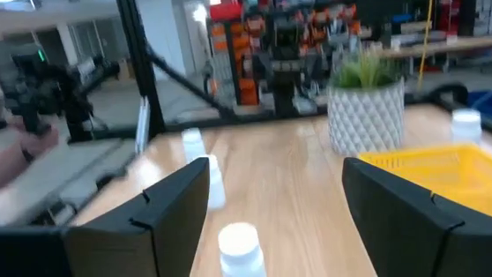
Prompt: Which way should the yellow basket at [456, 170] slide to get closer to the centre of the photo, right or left?
Response: left

Prompt: Counting the plant and the white bottle at [242, 264], how many lie further right in the image than the white bottle at [242, 264]: one or none?
Response: one

Prompt: Copying the photo's arrangement of the white bottle at [242, 264] and the plant onto a shelf, which side would the white bottle at [242, 264] occupy, right or left?
Response: left

Prompt: Pulled directly away from the camera, would the white bottle at [242, 264] lead the way ahead of the plant?
Response: no

Prompt: With y measured upward from the image's bottom edge, which of the plant or the white bottle at [242, 264] comes first when sorting by y ascending?
Response: the white bottle

Prompt: Which is safer from a crop that removes the bottom part of the photo, the white bottle at [242, 264] or the plant?
Response: the plant

